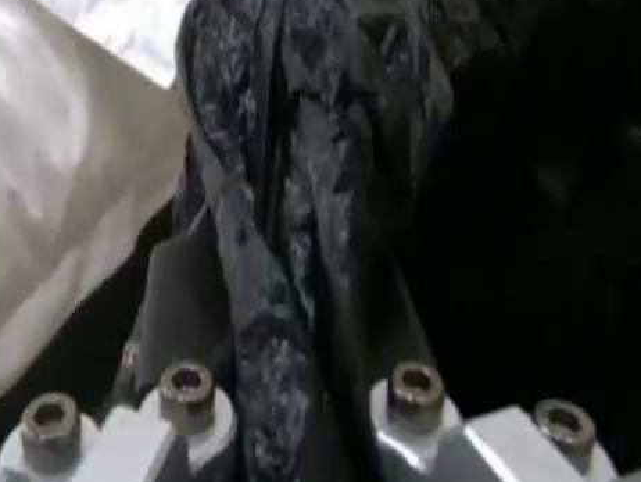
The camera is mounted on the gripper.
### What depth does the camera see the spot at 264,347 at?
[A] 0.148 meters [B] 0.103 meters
B

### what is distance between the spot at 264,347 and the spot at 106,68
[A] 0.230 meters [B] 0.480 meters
B

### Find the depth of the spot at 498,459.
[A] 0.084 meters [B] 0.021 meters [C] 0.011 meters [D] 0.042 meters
A

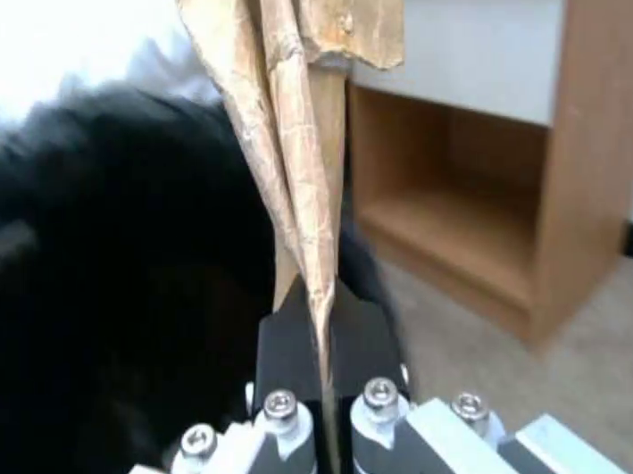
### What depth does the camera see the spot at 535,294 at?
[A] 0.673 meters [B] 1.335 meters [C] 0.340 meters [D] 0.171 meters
A

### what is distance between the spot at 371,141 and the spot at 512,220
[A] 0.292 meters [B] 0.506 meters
A

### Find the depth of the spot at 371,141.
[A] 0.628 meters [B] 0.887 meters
B

